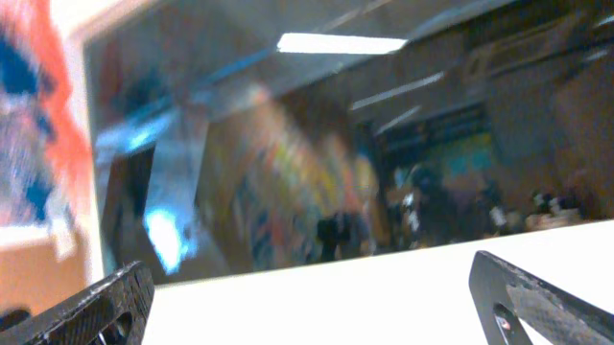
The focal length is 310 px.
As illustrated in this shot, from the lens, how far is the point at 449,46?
743 millimetres

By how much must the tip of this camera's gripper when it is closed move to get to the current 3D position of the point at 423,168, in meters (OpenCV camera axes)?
(0.271, -0.042, 0.611)

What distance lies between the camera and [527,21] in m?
0.667

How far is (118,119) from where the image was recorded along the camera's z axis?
115.0 centimetres

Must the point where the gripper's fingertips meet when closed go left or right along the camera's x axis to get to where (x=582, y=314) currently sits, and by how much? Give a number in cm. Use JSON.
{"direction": "right", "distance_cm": 5.3}

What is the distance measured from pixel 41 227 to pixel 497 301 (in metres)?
1.239

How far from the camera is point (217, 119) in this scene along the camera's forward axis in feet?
3.318

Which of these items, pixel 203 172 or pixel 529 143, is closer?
pixel 529 143

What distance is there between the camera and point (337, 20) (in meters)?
0.908

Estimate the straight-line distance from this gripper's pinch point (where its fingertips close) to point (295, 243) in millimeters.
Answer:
721

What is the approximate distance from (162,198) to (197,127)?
0.259 meters

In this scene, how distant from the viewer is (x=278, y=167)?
88.1 cm

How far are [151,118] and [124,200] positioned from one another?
304mm

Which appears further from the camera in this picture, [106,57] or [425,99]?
[106,57]

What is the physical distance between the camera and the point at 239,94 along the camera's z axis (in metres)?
0.999

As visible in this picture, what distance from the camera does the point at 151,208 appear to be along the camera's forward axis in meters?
1.025

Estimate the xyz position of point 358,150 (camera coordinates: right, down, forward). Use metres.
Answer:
(0.137, -0.052, 0.792)

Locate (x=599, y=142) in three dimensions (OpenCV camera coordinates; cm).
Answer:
(54.0, -5.3, 56.5)

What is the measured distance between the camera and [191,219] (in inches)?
37.67

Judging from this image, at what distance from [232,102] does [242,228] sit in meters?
0.408

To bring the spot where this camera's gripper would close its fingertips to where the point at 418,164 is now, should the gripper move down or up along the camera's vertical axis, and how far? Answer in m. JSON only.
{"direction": "up", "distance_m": 0.051}

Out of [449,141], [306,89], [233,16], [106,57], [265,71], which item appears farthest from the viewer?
[106,57]

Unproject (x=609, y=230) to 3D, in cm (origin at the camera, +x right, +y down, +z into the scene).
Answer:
(45.3, 8.8, 45.8)

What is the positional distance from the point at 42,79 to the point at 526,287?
1507 mm

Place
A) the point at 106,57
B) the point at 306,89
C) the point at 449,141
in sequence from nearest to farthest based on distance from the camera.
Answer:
the point at 449,141 < the point at 306,89 < the point at 106,57

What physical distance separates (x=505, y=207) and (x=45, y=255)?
123.9 centimetres
